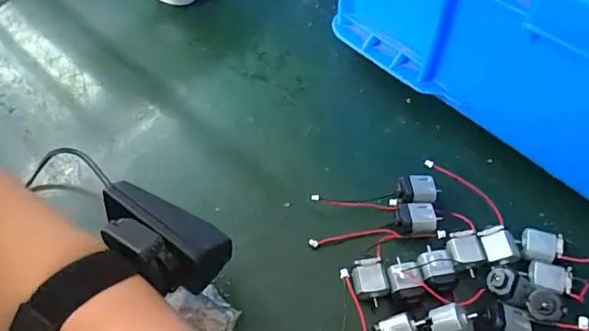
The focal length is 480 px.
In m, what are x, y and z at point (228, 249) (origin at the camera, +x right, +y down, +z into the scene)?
(-0.035, 0.045, 0.259)

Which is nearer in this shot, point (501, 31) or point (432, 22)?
point (501, 31)

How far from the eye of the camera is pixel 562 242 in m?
0.280

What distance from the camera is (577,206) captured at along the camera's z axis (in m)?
0.303

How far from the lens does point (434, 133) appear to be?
35.0 centimetres

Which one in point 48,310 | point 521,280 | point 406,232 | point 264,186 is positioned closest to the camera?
point 48,310

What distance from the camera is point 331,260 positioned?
0.301 meters

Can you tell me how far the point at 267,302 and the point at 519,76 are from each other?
0.669ft

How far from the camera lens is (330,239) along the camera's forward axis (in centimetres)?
30.8

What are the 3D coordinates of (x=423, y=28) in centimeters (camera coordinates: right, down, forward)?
(8.6, -9.2, 32.2)

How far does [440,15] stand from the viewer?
30.3 cm

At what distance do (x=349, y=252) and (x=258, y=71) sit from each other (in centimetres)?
17.5

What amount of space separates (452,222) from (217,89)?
8.15 inches

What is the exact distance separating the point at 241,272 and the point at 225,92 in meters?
0.155

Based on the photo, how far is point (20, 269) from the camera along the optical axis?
23.2 cm

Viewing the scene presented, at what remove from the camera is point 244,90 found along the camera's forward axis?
38.9 cm

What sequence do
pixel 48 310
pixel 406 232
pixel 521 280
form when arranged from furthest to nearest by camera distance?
pixel 406 232 → pixel 521 280 → pixel 48 310

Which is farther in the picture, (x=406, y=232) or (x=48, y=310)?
(x=406, y=232)

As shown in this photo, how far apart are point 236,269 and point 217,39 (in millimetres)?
225

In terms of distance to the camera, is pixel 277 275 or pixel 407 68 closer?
pixel 277 275

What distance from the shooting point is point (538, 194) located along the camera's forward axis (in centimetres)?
31.4

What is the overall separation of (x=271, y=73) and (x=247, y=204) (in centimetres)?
12.4

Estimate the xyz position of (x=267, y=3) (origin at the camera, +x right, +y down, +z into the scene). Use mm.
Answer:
(-26, -151, 450)
